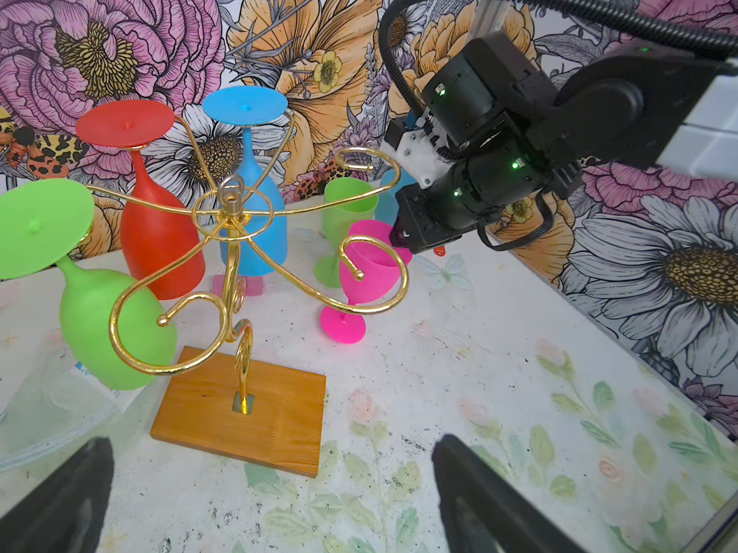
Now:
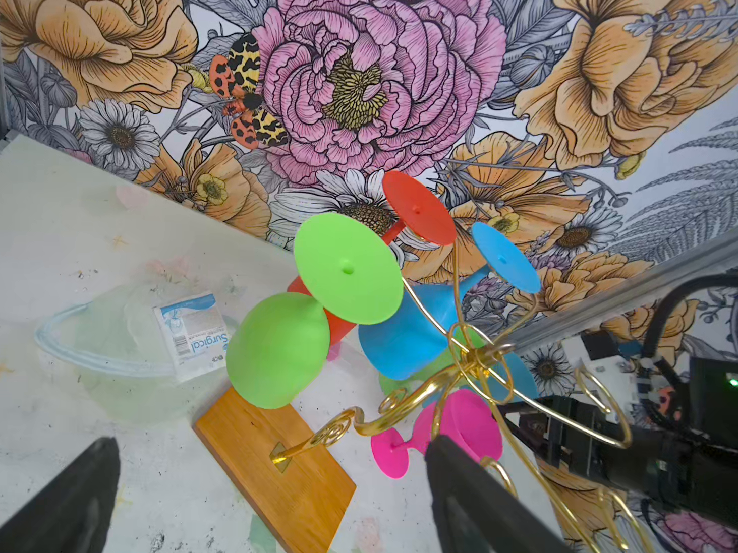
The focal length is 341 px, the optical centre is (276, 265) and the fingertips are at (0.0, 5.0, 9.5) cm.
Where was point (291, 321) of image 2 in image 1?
[74, 301]
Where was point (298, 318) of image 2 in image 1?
[75, 294]
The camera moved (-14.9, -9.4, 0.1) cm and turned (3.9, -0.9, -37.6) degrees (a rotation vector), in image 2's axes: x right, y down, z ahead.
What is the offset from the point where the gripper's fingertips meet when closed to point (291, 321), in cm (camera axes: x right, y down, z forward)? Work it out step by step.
Same point in image 1: (74, 301)
Lens distortion: small
Corrected for the turn = (74, 301) rotated by (-3.9, 0.9, 37.6) degrees = (94, 195)
Parallax in x = 94 − 291 = -197 px
Pixels from centre = 94 − 276 = -182 px
Depth = (focal length × move right − pixels from centre × move ahead) ÷ parallax = (341 × (-14.9) − (-182) × 0.1) ÷ (-197) = (-5080.9 − (-18.2)) ÷ (-197) = -5062.7 ÷ (-197) = 25.7 cm
Right of the camera ≈ 1.2 cm
Down from the camera ≈ 3.9 cm
Offset = (right, down, depth) − fingertips = (1.2, 3.9, 25.7) − (0.0, 5.0, 9.5) = (1.2, -1.1, 16.2) cm
Between the fingers? no
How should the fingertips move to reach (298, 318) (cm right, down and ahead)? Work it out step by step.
Same point in image 1: (75, 294)
Lens distortion: small
Corrected for the turn = (75, 294) rotated by (-3.9, 0.9, 37.6) degrees = (99, 190)
Parallax in x = 99 − 298 = -199 px
Pixels from centre = 99 − 276 = -177 px
Depth = (focal length × move right − pixels from centre × move ahead) ÷ parallax = (341 × (-14.9) − (-177) × 0.1) ÷ (-199) = (-5080.9 − (-17.7)) ÷ (-199) = -5063.2 ÷ (-199) = 25.4 cm
Right of the camera ≈ 1.6 cm
Down from the camera ≈ 3.7 cm
Offset = (right, down, depth) − fingertips = (1.6, 3.7, 25.4) − (0.0, 5.0, 9.5) = (1.6, -1.3, 15.9) cm
Between the fingers? no
